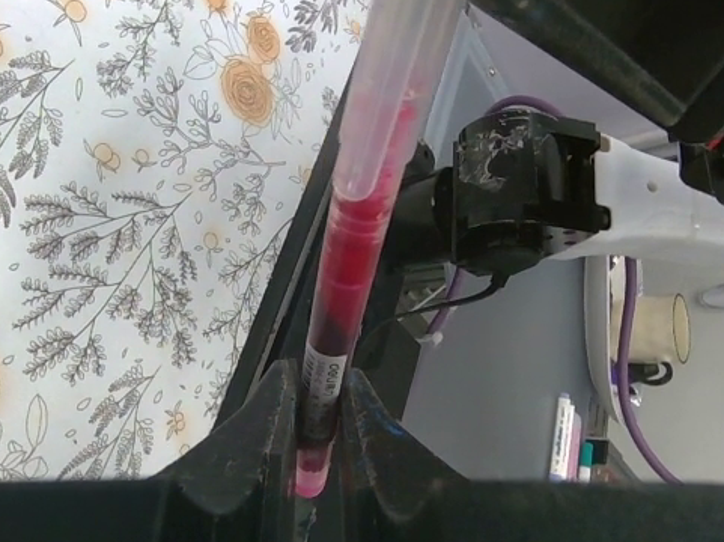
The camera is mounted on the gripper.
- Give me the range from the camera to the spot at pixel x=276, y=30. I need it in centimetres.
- Its depth is about 37.4 cm.
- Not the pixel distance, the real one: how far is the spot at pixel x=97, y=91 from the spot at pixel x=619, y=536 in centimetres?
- About 29.0 cm.
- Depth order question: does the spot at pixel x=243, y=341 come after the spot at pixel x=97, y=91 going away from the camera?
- yes
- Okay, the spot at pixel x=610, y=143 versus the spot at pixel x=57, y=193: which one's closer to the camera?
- The closer one is the spot at pixel x=57, y=193.
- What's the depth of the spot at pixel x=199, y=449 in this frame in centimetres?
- I'd say 8.8 cm.
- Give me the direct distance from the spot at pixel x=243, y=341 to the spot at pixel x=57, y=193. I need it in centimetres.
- 12.0 cm
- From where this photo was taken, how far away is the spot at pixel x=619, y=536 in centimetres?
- That's 3.2 cm.
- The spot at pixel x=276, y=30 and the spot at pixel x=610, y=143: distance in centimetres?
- My estimate is 21.1 cm.
